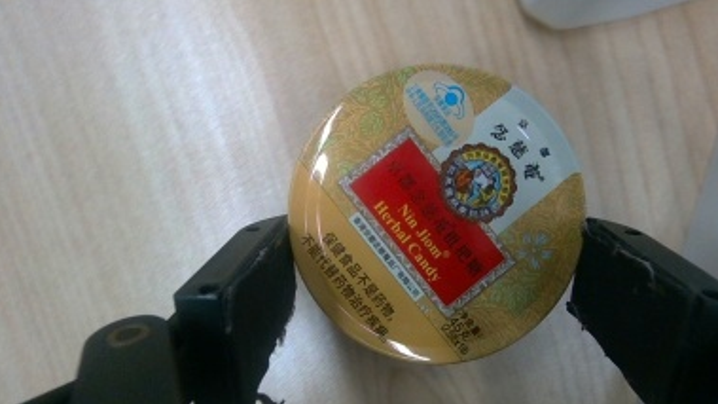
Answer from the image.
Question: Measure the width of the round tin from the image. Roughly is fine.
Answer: 2 inches

